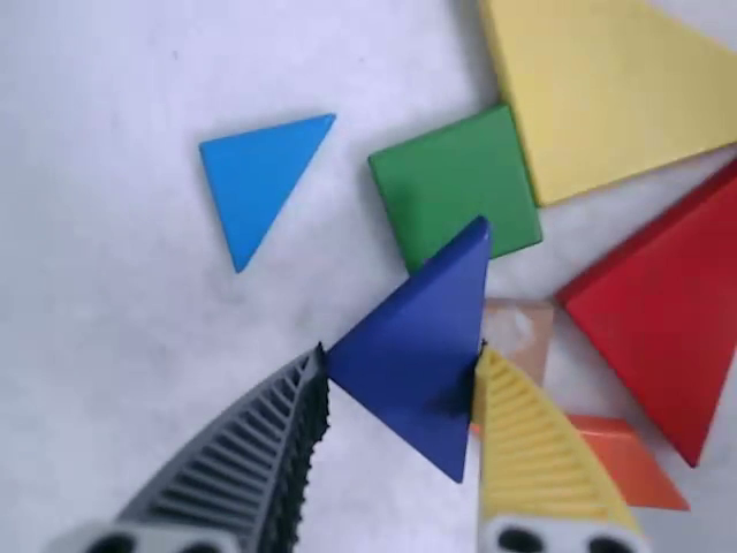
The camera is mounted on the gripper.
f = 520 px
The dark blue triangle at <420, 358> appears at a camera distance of 4.6 inches.
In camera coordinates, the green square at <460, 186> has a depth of 5.0 inches.
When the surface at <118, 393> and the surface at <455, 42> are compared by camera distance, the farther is the surface at <118, 393>.
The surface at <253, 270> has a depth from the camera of 5.7 inches.
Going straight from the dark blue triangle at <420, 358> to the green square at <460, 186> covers 1.7 inches.
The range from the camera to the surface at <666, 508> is 6.3 inches.
